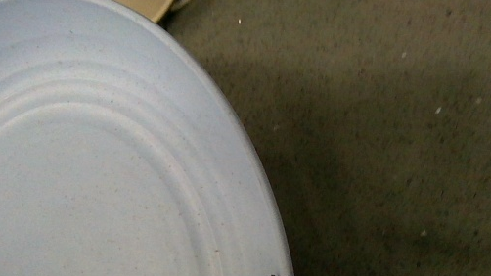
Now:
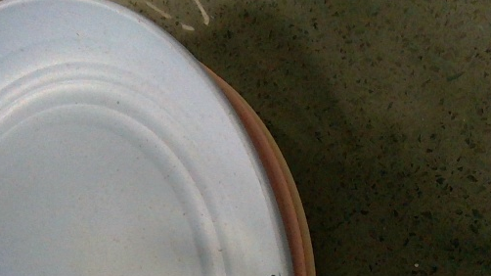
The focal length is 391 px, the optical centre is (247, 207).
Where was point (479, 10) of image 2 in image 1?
[393, 167]
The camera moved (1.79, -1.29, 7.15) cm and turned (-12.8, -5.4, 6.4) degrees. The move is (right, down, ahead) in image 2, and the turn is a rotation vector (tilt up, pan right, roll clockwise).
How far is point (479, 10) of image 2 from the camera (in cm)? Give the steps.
Same point in image 1: (393, 167)
Lens distortion: small
With the camera's turn undone = (393, 167) rotated by (12.8, 5.4, -6.4) degrees = (435, 51)
Disparity in x = 435 - 479 = -44 px
Pixels from centre = 435 - 247 = 188 px
Depth = (focal length * move right - pixels from centre * move ahead) / disparity = (391 * 1.79 - 188 * 7.15) / (-44) = (699.89 - 1344.2) / (-44) = -644.31 / (-44) = 14.6 cm
